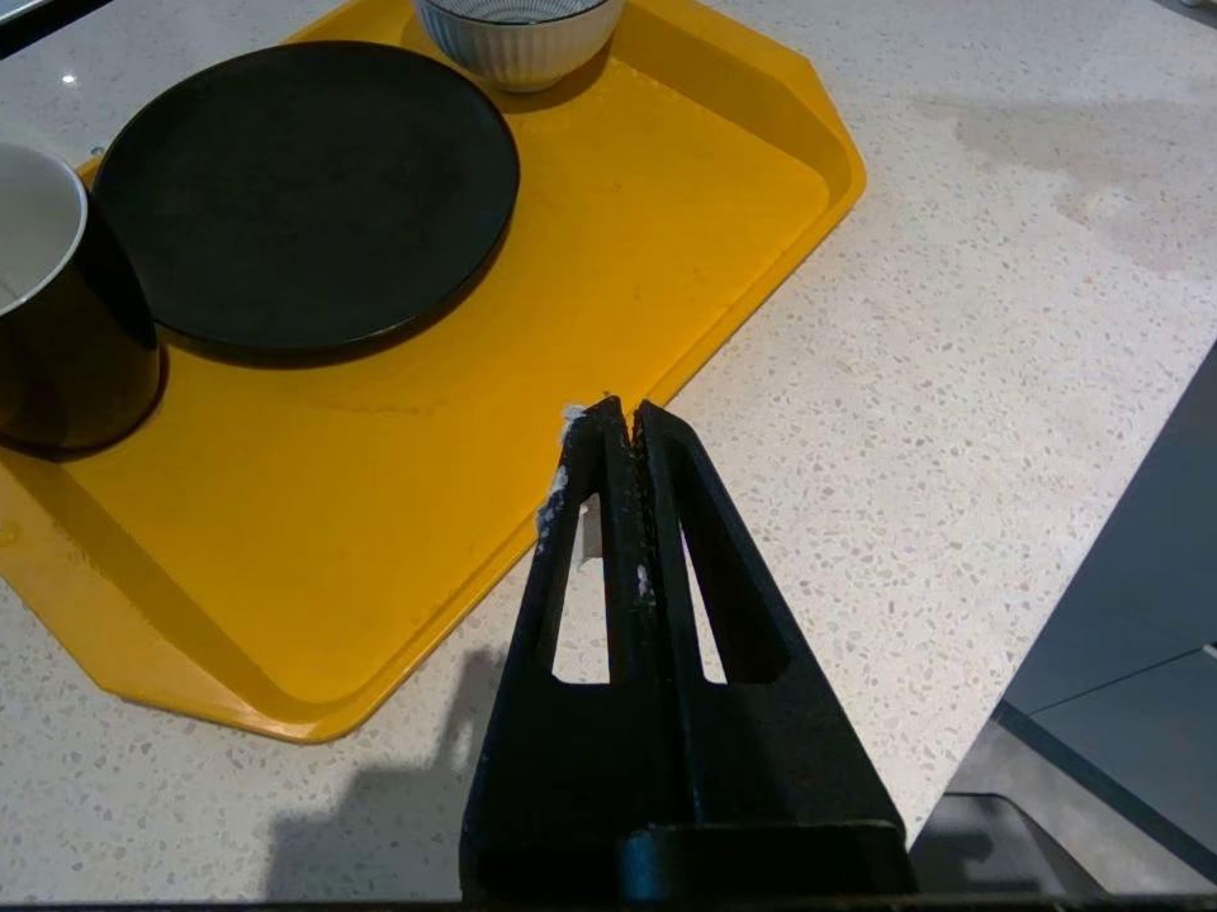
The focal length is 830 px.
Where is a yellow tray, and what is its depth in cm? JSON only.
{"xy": [374, 559], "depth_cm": 32.7}
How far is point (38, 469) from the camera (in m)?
0.332
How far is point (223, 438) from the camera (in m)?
0.351
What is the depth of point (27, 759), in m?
0.290
